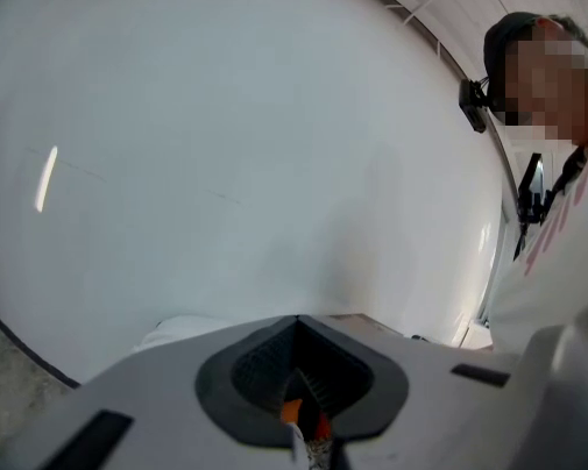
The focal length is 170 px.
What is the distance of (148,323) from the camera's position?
1.296ft

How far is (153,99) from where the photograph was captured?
326 millimetres

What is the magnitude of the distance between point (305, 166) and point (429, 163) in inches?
24.79

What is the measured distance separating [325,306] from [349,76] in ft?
2.740

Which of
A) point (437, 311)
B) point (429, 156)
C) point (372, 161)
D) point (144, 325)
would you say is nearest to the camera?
point (144, 325)

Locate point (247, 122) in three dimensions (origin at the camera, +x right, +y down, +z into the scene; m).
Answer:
(-0.127, -0.307, 0.421)

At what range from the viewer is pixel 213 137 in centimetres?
40.0

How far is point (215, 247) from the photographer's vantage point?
43.7 centimetres

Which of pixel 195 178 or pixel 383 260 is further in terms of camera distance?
pixel 383 260

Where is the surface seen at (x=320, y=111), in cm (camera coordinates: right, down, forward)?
(8.4, -39.0, 47.9)

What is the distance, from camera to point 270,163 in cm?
45.6

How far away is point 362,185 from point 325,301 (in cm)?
40.9

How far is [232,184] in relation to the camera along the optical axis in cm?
43.2

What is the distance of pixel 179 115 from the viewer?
36.1cm

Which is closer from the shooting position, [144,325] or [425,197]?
[144,325]

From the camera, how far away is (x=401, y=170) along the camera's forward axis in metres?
0.604

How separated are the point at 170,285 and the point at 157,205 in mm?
215

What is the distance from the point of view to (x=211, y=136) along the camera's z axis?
39.8cm

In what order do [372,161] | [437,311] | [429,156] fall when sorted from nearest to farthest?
[372,161] → [429,156] → [437,311]

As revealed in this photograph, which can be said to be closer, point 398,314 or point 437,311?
point 398,314

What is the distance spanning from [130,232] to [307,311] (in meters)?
0.564

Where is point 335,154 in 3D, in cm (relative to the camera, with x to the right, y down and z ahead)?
(13.1, -25.3, 51.1)

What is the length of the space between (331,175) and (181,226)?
17.63 inches
